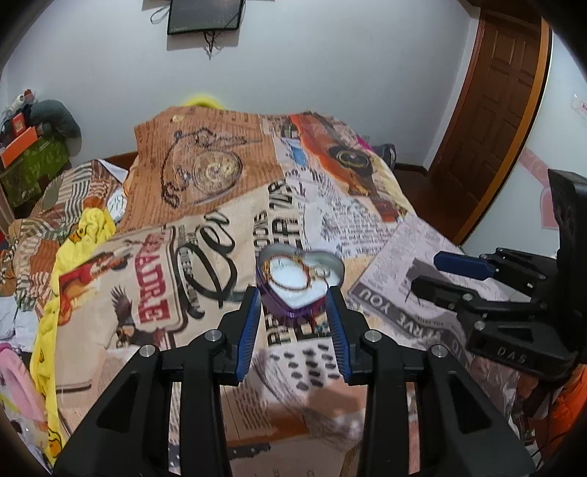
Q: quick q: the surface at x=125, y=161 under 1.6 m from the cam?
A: yep
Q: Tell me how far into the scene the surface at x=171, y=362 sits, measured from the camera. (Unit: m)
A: 0.065 m
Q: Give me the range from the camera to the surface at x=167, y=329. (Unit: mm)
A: 202 mm
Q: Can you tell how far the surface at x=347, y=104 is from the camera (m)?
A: 1.375 m
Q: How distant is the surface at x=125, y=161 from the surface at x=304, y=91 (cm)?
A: 112.6 cm
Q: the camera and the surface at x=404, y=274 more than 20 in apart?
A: nope
